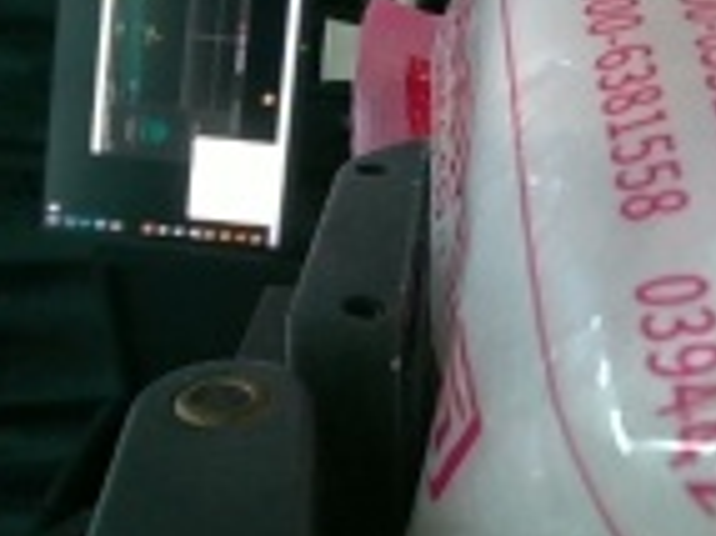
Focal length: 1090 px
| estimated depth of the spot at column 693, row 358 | 6.9 centimeters. |
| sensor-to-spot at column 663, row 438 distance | 6.8 centimeters. |
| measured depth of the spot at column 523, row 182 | 8.5 centimeters. |
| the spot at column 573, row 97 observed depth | 8.6 centimeters. |
